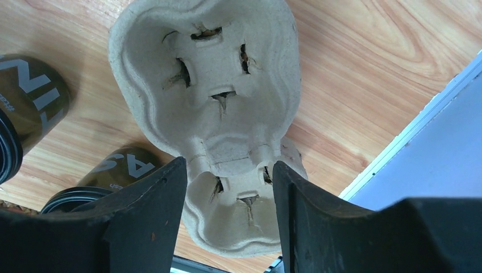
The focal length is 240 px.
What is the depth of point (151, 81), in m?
0.150
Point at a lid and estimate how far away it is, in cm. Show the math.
Position in the image: (74, 196)
Endpoints: (40, 212), (97, 187)
Size in pixels = sqrt((97 - 40)^2 + (212 - 187)^2) = 62 px
True size ≈ 4.5 cm
Distance = focal length * true size / size in pixels = 240 * 4.5 / 62 = 17.4 cm
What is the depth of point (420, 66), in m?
0.220
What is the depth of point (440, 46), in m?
0.211
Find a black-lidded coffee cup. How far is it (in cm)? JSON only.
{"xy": [131, 163], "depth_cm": 22.5}
